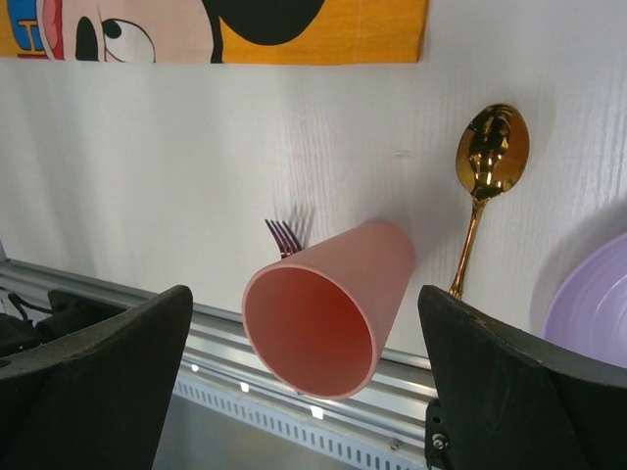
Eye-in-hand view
measured fingertip distance to the spoon at 493,151 (inches) ... 5.9
axial distance tip to the cup at 320,307 (inches) ... 2.2
side offset the cup at 320,307 (inches) ... 0.4 to the right
